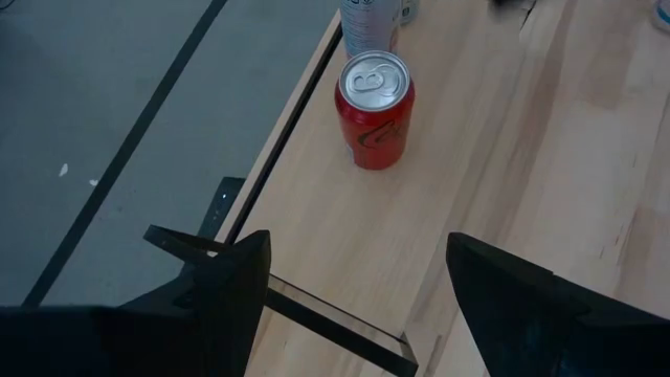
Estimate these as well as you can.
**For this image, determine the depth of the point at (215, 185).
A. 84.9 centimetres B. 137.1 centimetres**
B.

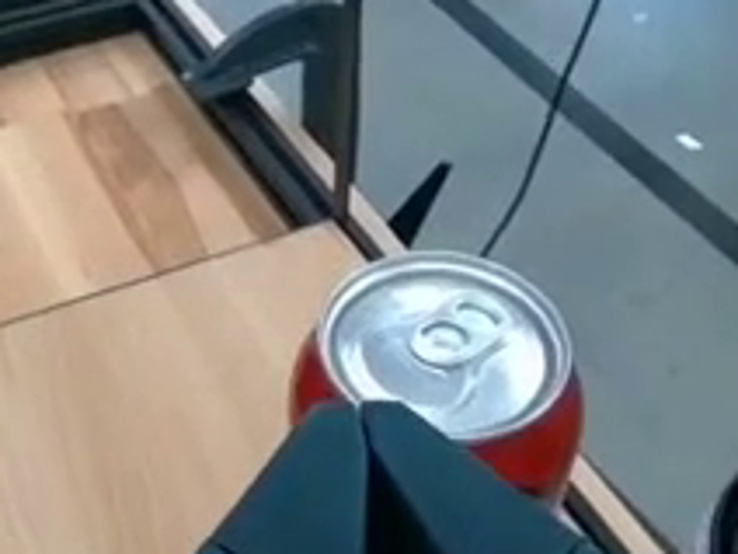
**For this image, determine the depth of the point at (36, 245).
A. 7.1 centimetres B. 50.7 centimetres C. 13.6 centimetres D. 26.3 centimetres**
B.

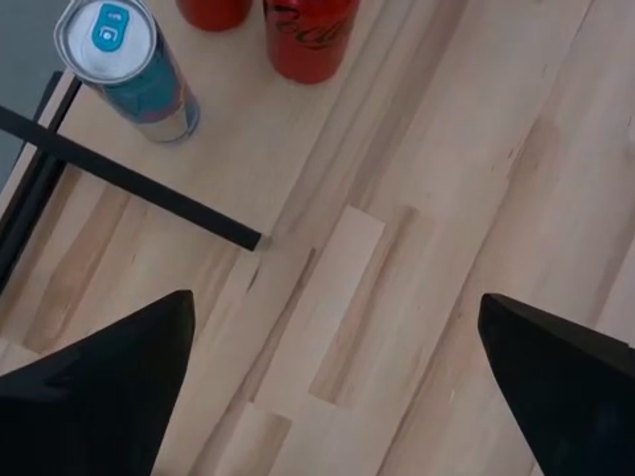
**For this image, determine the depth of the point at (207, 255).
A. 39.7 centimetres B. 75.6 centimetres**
A.

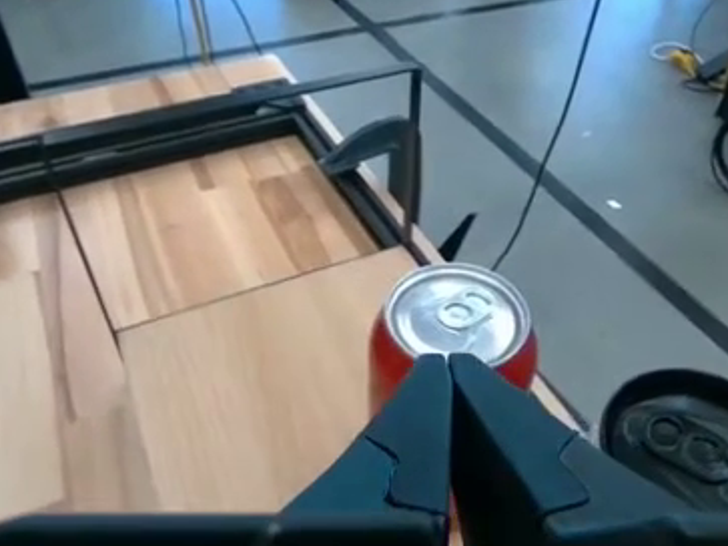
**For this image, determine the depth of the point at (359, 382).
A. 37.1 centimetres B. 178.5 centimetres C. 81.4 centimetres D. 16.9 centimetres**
A.

